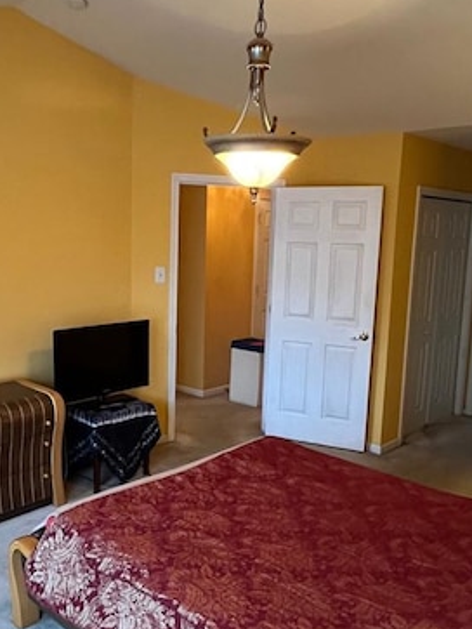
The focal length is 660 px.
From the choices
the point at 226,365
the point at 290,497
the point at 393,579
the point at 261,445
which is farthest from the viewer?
the point at 226,365

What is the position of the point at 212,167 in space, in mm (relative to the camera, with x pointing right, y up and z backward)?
(-186, 1054, -4796)

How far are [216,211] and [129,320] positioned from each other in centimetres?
200

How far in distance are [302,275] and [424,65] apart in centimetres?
183

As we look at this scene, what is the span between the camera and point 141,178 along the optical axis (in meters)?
4.67

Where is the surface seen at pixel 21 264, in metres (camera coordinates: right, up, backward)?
(-1.36, 0.31, -4.06)

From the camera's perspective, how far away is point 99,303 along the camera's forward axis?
4562mm

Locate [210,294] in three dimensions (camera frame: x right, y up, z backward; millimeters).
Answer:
(-263, 182, -6351)

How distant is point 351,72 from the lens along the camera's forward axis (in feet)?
12.5

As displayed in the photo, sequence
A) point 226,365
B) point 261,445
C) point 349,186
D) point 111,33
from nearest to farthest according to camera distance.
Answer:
point 261,445 < point 111,33 < point 349,186 < point 226,365

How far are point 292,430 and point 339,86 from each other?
8.37ft

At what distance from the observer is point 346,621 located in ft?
6.02

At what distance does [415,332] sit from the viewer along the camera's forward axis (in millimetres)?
5289

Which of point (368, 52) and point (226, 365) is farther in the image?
point (226, 365)

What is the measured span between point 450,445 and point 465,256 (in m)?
1.69

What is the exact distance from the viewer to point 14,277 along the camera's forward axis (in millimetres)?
4026

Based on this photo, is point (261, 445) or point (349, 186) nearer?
point (261, 445)

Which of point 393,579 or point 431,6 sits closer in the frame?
point 393,579

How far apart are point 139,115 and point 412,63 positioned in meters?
1.90

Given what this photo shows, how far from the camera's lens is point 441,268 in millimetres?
5531

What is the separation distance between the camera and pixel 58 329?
4.21 meters

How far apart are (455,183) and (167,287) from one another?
251 centimetres

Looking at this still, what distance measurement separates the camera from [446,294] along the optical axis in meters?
5.71
